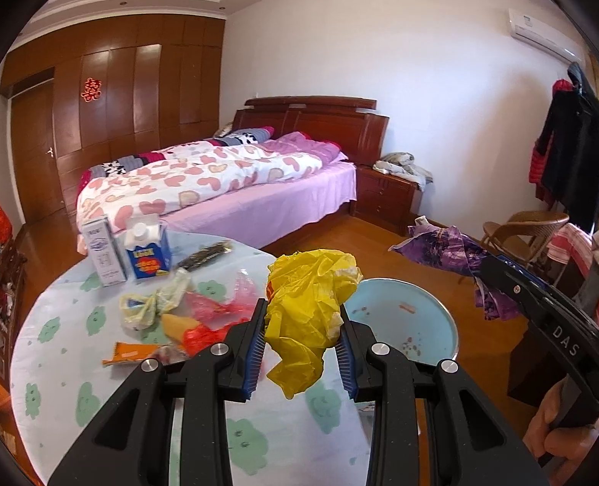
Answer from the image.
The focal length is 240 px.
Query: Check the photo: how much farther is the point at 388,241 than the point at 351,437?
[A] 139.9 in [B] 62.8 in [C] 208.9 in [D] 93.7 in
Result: [B]
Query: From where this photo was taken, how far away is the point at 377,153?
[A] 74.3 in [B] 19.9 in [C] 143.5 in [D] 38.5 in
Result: [A]
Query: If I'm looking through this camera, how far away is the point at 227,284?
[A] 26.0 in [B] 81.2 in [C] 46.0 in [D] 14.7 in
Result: [D]
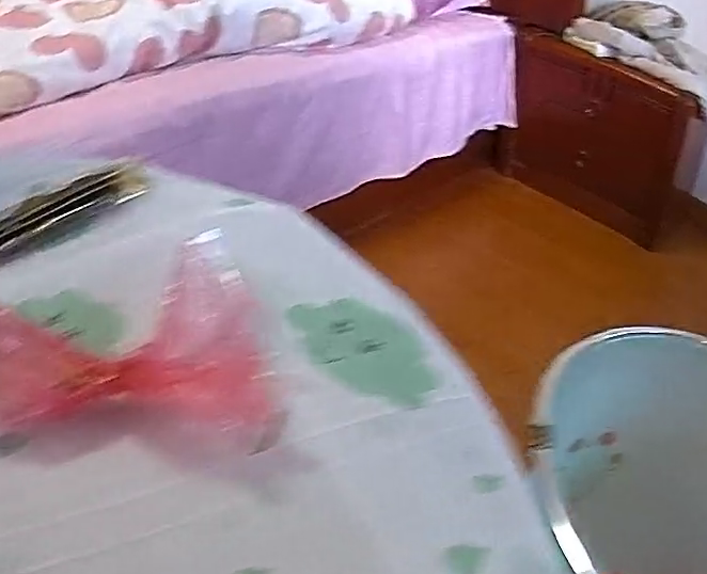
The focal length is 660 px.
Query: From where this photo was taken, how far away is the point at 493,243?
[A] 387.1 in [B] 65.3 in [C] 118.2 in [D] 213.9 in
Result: [B]
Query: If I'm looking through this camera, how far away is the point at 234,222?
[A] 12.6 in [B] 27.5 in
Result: [A]
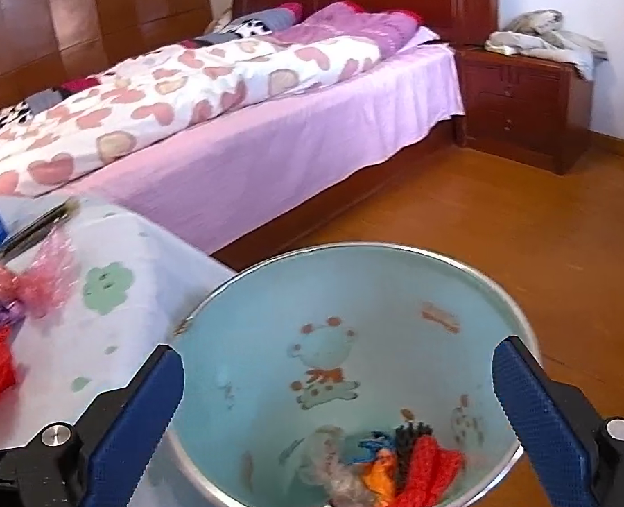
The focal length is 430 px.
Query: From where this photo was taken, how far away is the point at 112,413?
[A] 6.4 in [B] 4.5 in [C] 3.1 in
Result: [C]
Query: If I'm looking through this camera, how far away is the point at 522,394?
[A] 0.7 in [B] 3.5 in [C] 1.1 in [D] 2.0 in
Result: [B]
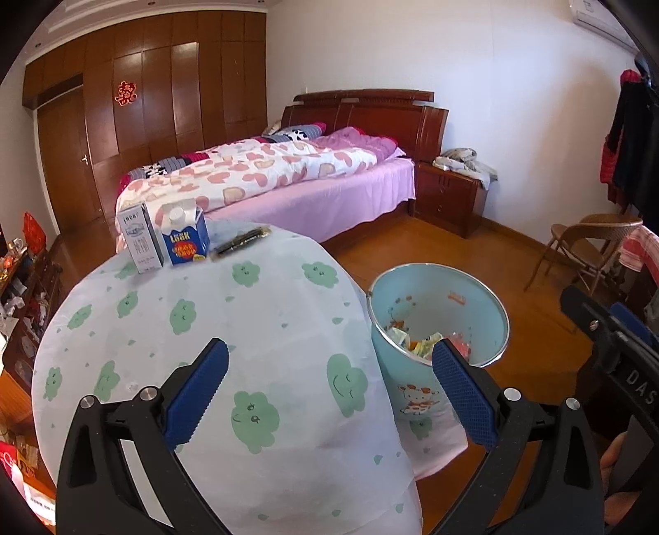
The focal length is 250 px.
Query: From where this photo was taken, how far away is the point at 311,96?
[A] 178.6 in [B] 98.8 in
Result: [B]
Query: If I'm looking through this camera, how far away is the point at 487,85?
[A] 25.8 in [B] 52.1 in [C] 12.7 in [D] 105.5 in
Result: [B]
